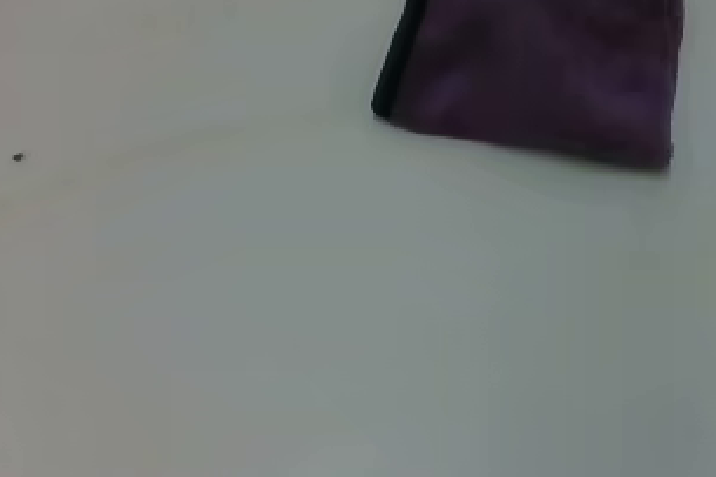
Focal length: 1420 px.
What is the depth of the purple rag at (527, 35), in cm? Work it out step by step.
True size ≈ 11.7 cm
Endpoints: (406, 6), (675, 72)
Size in pixels = √((675 − 406)² + (72 − 6)²) = 277 px
Distance = focal length × true size / size in pixels = 1420 × 11.7 / 277 = 60.0 cm
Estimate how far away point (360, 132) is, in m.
0.589
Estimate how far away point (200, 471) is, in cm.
50.9
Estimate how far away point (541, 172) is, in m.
0.584
